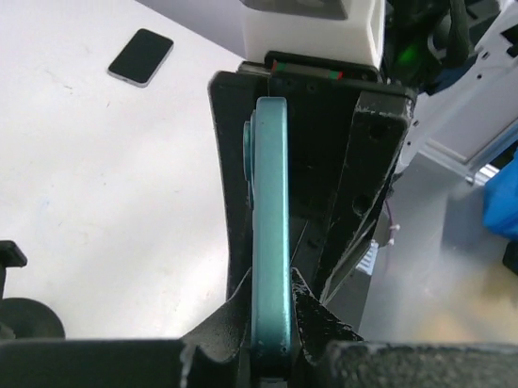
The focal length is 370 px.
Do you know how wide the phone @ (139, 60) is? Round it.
roughly 7 centimetres

